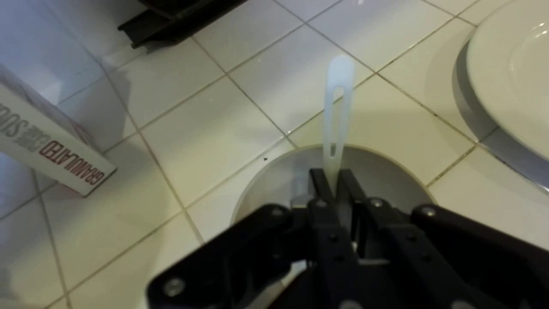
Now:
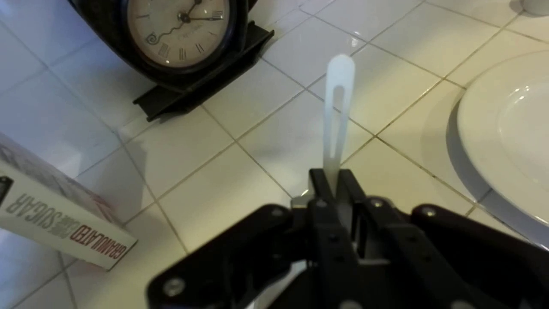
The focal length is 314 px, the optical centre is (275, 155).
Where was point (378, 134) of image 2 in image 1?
[379, 71]
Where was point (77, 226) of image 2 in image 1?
[47, 140]
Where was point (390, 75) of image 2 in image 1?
[398, 12]
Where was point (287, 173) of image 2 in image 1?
[279, 108]
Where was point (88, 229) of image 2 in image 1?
[60, 146]
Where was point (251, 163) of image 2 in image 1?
[242, 97]
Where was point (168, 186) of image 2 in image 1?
[152, 116]
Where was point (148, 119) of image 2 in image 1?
[133, 46]
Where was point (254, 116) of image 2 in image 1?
[248, 50]
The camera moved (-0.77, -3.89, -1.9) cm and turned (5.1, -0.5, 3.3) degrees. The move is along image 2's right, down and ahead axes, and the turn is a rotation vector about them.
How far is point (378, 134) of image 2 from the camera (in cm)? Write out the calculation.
Same point in image 1: (379, 71)
Lens distortion: small
Corrected for the turn = (379, 71) rotated by (-5.1, 0.5, -3.3) degrees = (376, 94)
Parallax in y = 94 - 134 = -40 px
Pixels from centre = 94 - 155 = -61 px
Depth = (focal length · move down - pixels from centre · move ahead) / parallax = (314 · (-3.89) - (-61) · (-1.9)) / (-40) = (-1221.46 - 115.9) / (-40) = -1337.36 / (-40) = 33.4 cm
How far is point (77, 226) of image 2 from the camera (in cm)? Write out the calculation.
Same point in image 1: (47, 140)
Lens distortion: small
Corrected for the turn = (47, 140) rotated by (-5.1, 0.5, -3.3) degrees = (51, 181)
Parallax in y = 181 - 226 = -45 px
Pixels from centre = 181 - 155 = 26 px
Depth = (focal length · move down - pixels from centre · move ahead) / parallax = (314 · (-3.89) - 26 · (-1.9)) / (-45) = (-1221.46 - (-49.4)) / (-45) = -1172.06 / (-45) = 26.0 cm
